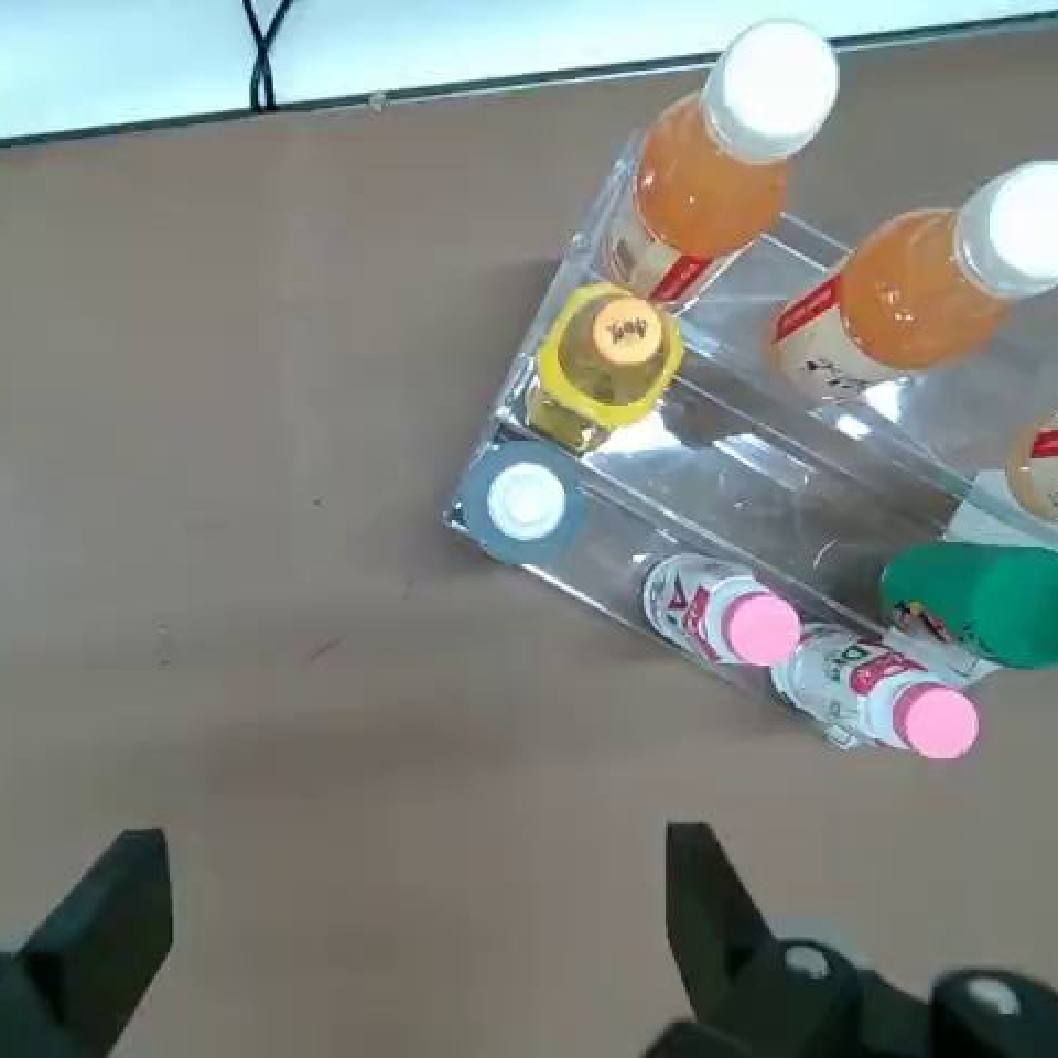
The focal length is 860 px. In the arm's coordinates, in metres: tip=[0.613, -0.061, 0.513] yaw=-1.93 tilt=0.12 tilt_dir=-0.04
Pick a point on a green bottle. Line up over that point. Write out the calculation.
Green bottle: pixel (1026, 607)
Where the gripper would land: (488, 602)
Error right in the image ≈ 0.272 m
Error up in the image ≈ 0.017 m
Image right, in the arm's axes = (cos(yaw), sin(yaw)) = (cos(-1.93), sin(-1.93)) = (-0.352, -0.936)
Image up, in the arm's axes = (-sin(yaw), cos(yaw)) = (0.936, -0.352)
Move = error right * image right + error up * image up = 0.272 * (-0.352, -0.936) + 0.017 * (0.936, -0.352) = (-0.080, -0.261) m
New position = tip + move = (0.613, -0.061) + (-0.080, -0.261) = (0.533, -0.322) m
Distance to move = sqrt((-0.080)^2 + (-0.261)^2) = 0.273 m
Already lined up (within 0.02 m)? 0.273 >= 0.02, so no
